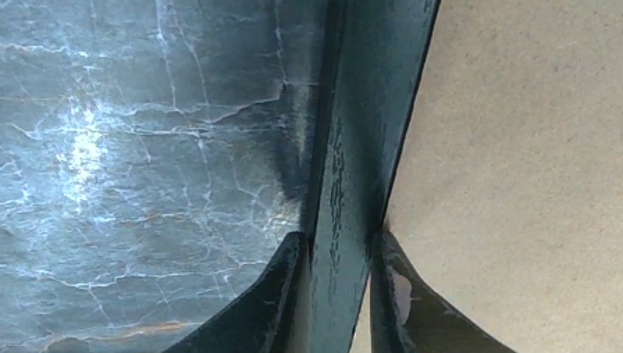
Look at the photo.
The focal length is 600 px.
Q1. How far is the surface at [237, 34] from me, looking through this camera? Answer in cm. Round it.
A1. Approx. 11 centimeters.

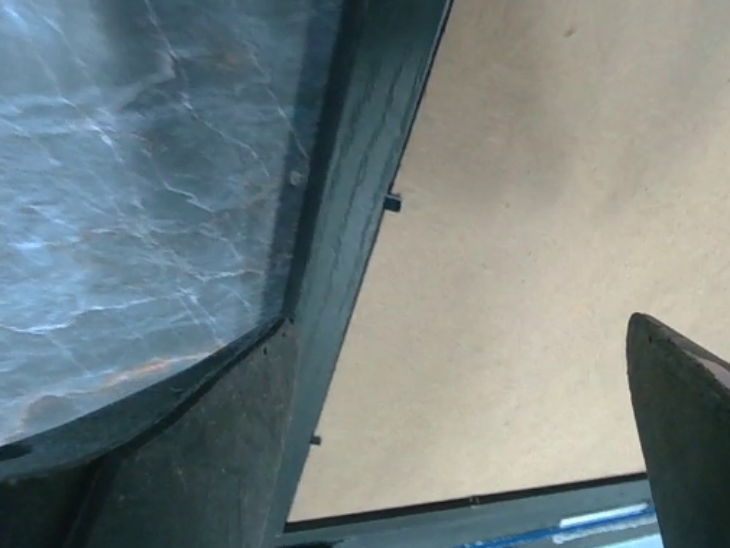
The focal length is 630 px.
Q2. How far is the surface at [12, 93] from me, looking through this camera? Answer in cm. Round it.
A2. Approx. 13 centimeters.

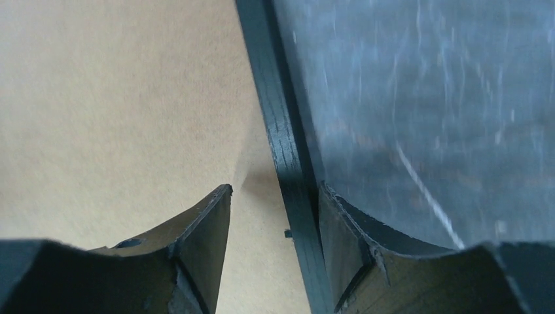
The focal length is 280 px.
Q3. How far is the surface at [112, 144] from me, looking through this camera? Answer in cm. Round it.
A3. Approx. 21 centimeters.

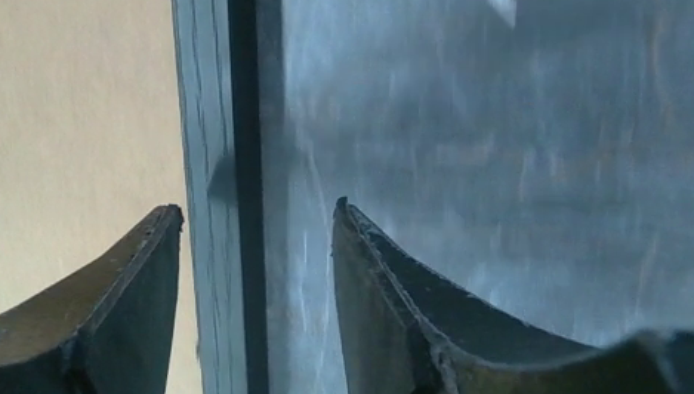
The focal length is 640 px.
Q4. How far is the surface at [672, 137] from me, looking through this camera? Answer in cm. Round it.
A4. Approx. 14 centimeters.

